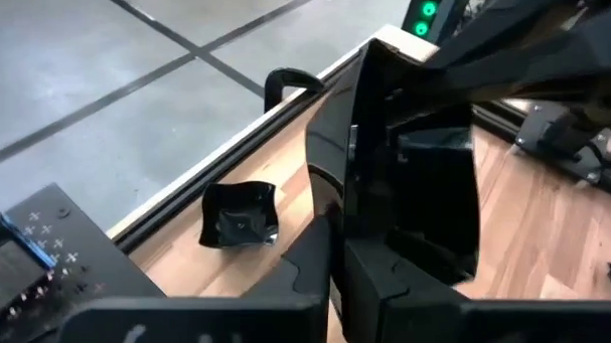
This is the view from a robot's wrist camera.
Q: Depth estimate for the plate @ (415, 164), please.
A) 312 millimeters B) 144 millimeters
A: B
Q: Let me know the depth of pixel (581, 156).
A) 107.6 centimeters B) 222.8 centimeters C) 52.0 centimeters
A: C
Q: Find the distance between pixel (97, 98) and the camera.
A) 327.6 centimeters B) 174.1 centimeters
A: B
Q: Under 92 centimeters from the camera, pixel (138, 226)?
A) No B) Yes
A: B
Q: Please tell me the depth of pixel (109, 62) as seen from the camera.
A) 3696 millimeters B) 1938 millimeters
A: B
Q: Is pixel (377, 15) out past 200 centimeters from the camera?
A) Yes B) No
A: A
